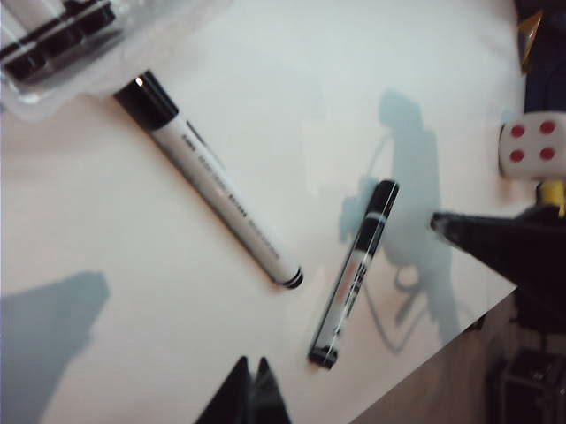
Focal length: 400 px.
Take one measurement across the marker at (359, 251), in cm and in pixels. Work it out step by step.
Physical size ≈ 14.0 cm
Opposite edges: (319, 364), (386, 180)
Apparent size = √((386 - 319)² + (364 - 180)²) = 196 px
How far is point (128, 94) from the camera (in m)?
0.154
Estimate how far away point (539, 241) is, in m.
0.229
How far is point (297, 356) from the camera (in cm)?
24.7
